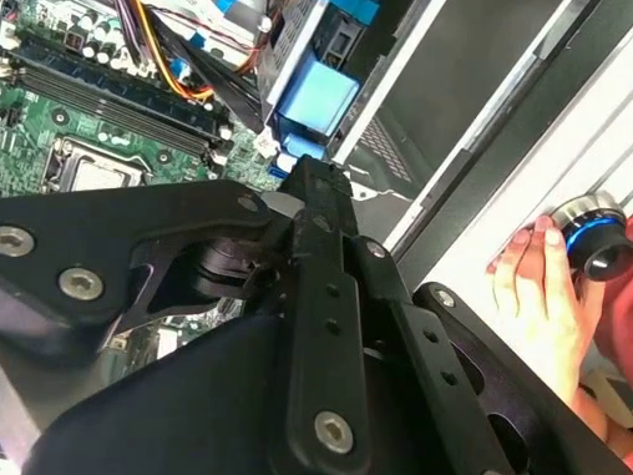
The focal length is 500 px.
Q: how far the surface at (310,76) from the surface at (33,236)
Give it in centimetres.
A: Roughly 14.5 cm
Q: how far the surface at (435,33) from the surface at (430,262)
Give it in centimetres.
A: Roughly 16.1 cm
Q: how far the surface at (157,137) from the surface at (36,220)
Give it in centimetres.
A: Roughly 28.1 cm
Q: Camera distance of the surface at (36,220) in centimetres?
A: Roughly 7.7 cm
Q: From the camera, how far is the surface at (157,137) in centimetres?
A: Roughly 34.1 cm
Q: Pick the nearer of the surface at (622,374) and the surface at (435,33).
A: The surface at (435,33)
Q: What's the distance from my viewpoint to the surface at (430,262) in centimetres?
A: Roughly 24.2 cm
Q: Who's farther from the camera here, the surface at (310,76) or the surface at (33,236)?
A: The surface at (310,76)
